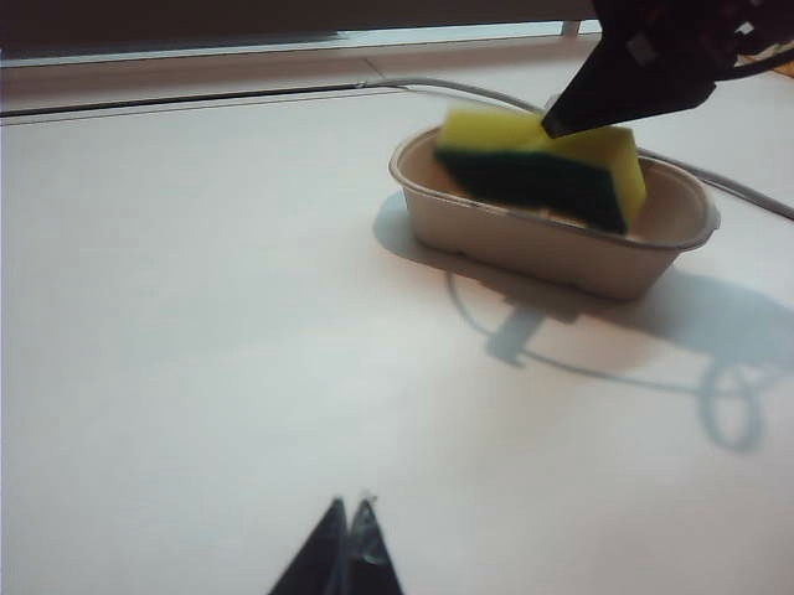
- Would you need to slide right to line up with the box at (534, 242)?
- yes
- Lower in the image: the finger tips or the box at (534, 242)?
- the finger tips
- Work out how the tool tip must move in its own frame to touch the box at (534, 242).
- 7.8 cm to the right, 4.6 cm down, 22.7 cm forward
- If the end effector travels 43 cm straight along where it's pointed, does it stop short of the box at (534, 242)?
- no
